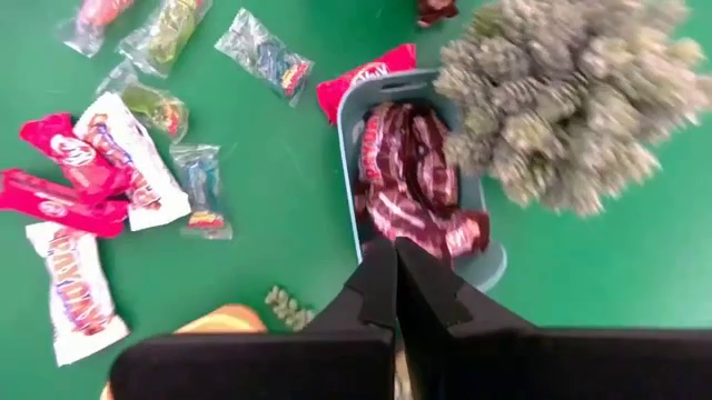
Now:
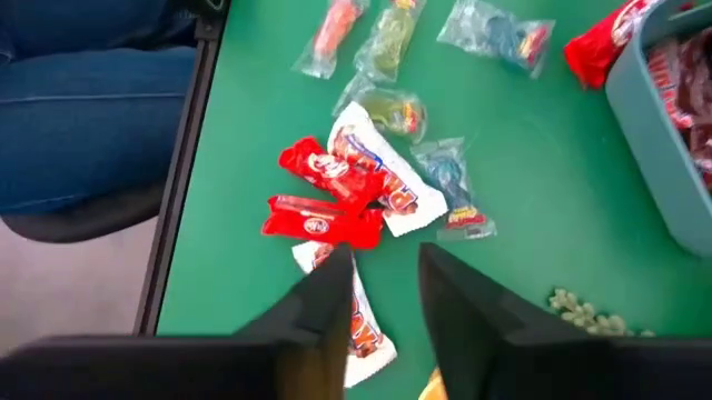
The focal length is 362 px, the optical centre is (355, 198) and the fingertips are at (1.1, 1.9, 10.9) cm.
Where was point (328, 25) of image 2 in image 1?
[95, 1]
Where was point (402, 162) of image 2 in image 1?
[154, 161]
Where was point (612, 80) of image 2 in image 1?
[339, 126]
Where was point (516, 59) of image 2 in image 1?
[279, 86]
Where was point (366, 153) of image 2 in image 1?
[115, 147]
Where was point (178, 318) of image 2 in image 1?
out of view
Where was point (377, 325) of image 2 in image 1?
[112, 308]
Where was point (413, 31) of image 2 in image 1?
[193, 31]
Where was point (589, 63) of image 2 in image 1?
[333, 107]
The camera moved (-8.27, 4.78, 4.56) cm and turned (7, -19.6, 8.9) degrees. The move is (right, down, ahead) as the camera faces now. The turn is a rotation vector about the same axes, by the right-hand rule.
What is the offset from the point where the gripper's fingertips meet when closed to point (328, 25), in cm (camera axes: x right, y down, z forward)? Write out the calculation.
In image 1: (95, 1)
Lens distortion: small
Corrected for the turn = (95, 1) rotated by (-7, 19.6, -8.9) degrees = (240, 106)
Parallax in x = 240 − 328 = -88 px
Pixels from centre = 240 − 355 = -115 px
Depth = (focal length × move right − pixels from centre × move ahead) ÷ parallax = (362 × (-8.27) − (-115) × 4.56) ÷ (-88) = (-2993.74 − (-524.4)) ÷ (-88) = -2469.34 ÷ (-88) = 28.1 cm
Right of the camera = (x − centre x) × depth ÷ focal length = (328 − 355) × 28.1 ÷ 362 = -2.1 cm
Down from the camera = (y − centre y) × depth ÷ focal length = (25 − 198) × 28.1 ÷ 362 = -13.4 cm
Offset = (right, down, depth) − fingertips = (-2.1, -13.4, 28.1) − (1.1, 1.9, 10.9) = (-3.2, -15.3, 17.2) cm
Between the fingers? no
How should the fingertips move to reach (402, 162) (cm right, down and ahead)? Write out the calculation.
In image 1: (154, 161)
Lens distortion: small
Corrected for the turn = (154, 161) rotated by (-7, 19.6, -8.9) degrees = (295, 226)
Parallax in x = 295 − 402 = -107 px
Pixels from centre = 295 − 355 = -60 px
Depth = (focal length × move right − pixels from centre × move ahead) ÷ parallax = (362 × (-8.27) − (-60) × 4.56) ÷ (-107) = (-2993.74 − (-273.6)) ÷ (-107) = -2720.14 ÷ (-107) = 25.4 cm
Right of the camera = (x − centre x) × depth ÷ focal length = (402 − 355) × 25.4 ÷ 362 = 3.3 cm
Down from the camera = (y − centre y) × depth ÷ focal length = (162 − 198) × 25.4 ÷ 362 = -2.5 cm
Offset = (right, down, depth) − fingertips = (3.3, -2.5, 25.4) − (1.1, 1.9, 10.9) = (2.2, -4.4, 14.5) cm
Between the fingers? no
